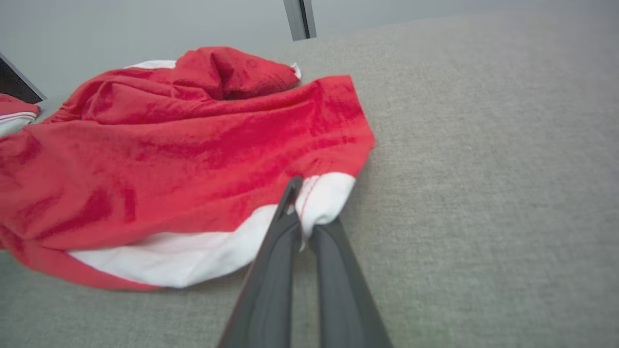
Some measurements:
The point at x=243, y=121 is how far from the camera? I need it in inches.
6.5 in
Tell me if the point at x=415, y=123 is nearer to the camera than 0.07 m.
No
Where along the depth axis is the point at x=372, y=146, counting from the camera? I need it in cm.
14.5 cm
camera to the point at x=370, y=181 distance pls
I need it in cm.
13.8 cm
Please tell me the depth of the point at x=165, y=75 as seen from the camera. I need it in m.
0.214 m
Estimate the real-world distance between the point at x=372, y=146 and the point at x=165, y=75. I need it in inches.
7.8 in
